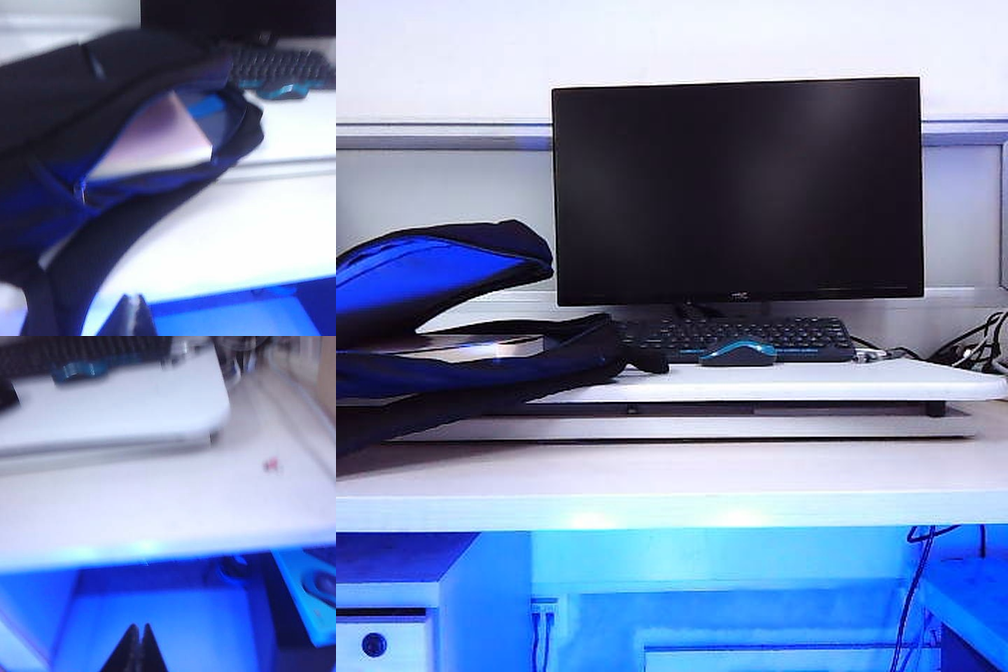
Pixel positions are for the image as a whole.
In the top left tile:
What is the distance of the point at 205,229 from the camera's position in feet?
1.355

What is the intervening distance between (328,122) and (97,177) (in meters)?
0.427

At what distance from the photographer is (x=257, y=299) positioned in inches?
47.02

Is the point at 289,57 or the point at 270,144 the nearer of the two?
the point at 270,144

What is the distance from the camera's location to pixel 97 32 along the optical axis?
77.7 centimetres

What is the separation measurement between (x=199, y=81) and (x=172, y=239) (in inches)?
7.17

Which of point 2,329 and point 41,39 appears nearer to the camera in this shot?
point 2,329

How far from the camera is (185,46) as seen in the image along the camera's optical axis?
443 millimetres

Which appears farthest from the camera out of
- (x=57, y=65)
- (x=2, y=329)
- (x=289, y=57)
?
(x=289, y=57)

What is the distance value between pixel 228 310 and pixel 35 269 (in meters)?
0.967

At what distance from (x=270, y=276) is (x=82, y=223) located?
0.212 m

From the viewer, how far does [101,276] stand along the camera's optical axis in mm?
328

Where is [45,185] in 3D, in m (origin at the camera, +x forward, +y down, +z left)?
(0.300, 0.015, 0.108)

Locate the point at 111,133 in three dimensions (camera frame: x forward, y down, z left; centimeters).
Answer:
(29.9, -3.0, 5.0)

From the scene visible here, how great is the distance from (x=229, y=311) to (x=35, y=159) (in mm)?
1029

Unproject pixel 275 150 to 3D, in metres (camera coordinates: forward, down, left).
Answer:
(0.491, -0.024, -0.154)

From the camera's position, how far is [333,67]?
74.4cm

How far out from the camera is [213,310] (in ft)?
3.758

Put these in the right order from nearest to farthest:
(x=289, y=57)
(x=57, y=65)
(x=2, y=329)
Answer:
(x=2, y=329)
(x=57, y=65)
(x=289, y=57)

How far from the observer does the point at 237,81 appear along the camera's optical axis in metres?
0.684

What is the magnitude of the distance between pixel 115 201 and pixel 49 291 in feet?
0.330

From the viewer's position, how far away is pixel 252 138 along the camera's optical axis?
0.446 metres

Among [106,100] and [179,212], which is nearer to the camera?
[106,100]
